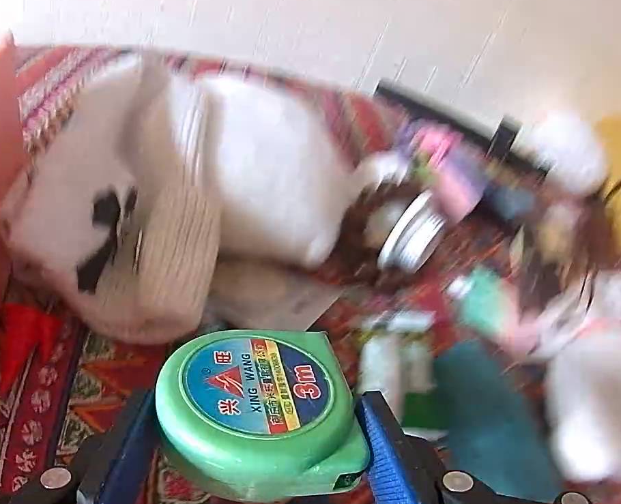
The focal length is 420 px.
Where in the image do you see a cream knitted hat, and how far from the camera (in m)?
(143, 229), 0.227 m

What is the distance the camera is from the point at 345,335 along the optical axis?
0.271 m

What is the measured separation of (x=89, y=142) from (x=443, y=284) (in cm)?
28.3

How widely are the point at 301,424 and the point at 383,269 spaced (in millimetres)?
230

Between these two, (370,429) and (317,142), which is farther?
(317,142)

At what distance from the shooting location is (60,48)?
1.568ft

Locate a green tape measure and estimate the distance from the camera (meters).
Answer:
[258, 412], 0.096 meters

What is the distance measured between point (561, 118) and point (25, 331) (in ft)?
2.746

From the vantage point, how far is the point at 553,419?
10.34 inches

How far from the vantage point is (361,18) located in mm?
621

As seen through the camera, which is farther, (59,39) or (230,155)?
(59,39)

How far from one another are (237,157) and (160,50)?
51.2 cm

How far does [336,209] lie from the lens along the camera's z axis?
290 mm

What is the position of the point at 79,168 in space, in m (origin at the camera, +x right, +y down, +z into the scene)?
(-0.131, -0.051, 0.215)

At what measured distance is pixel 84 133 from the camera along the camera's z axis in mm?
225

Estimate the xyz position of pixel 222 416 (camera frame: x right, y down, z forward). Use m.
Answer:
(-0.020, 0.039, 0.092)

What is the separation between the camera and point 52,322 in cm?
21.4

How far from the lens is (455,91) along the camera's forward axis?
0.717 m

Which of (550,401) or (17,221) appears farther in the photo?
(550,401)
